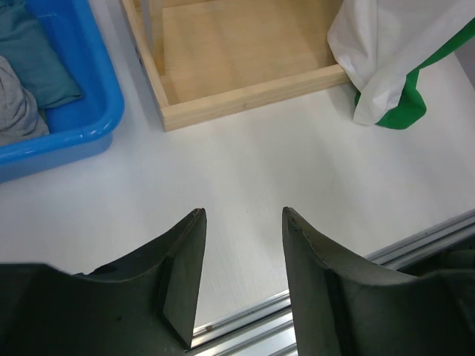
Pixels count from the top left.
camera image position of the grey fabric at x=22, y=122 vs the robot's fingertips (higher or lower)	higher
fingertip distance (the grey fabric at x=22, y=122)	35.8 centimeters
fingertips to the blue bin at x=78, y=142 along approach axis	13.5 centimeters
